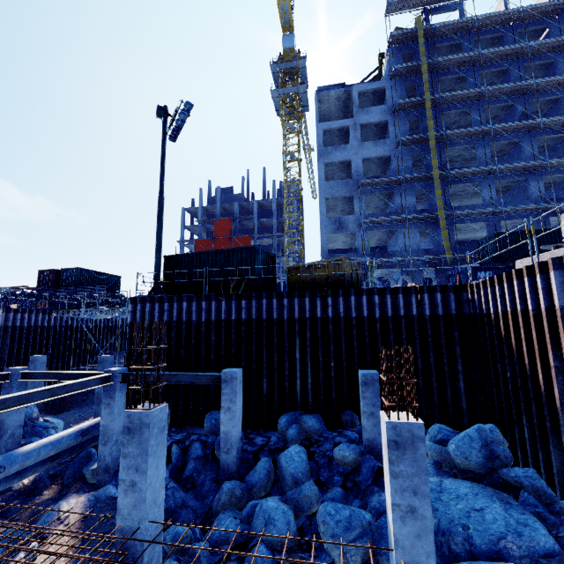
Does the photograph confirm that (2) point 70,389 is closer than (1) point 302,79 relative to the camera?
Yes

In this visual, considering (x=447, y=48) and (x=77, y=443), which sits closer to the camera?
(x=77, y=443)

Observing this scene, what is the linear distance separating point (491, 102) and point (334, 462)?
118 ft

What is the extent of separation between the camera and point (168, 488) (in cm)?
961

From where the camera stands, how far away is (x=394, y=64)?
30641mm

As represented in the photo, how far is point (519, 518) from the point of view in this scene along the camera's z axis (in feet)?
19.0

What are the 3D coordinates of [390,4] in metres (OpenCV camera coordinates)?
(11.73, -29.87, 30.39)

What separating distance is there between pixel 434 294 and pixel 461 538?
824 cm

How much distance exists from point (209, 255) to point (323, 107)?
28.3 meters

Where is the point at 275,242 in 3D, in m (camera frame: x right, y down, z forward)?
(-1.30, -7.71, 55.47)

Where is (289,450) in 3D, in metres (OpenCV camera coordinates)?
(0.26, 5.76, 9.63)

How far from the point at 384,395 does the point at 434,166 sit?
1068 inches

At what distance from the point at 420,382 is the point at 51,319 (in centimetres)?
2659

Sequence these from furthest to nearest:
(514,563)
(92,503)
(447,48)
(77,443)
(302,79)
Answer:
1. (302,79)
2. (447,48)
3. (77,443)
4. (92,503)
5. (514,563)

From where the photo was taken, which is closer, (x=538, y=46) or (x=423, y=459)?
(x=423, y=459)

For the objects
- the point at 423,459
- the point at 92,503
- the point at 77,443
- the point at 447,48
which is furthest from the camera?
the point at 447,48

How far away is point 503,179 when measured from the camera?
1058 inches

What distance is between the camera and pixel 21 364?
67.1ft

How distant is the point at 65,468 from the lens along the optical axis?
12445 mm

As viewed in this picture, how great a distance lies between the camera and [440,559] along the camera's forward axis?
5637 mm

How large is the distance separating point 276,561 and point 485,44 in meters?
46.1

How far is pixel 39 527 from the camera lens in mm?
5211

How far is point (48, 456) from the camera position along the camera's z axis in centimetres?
1105
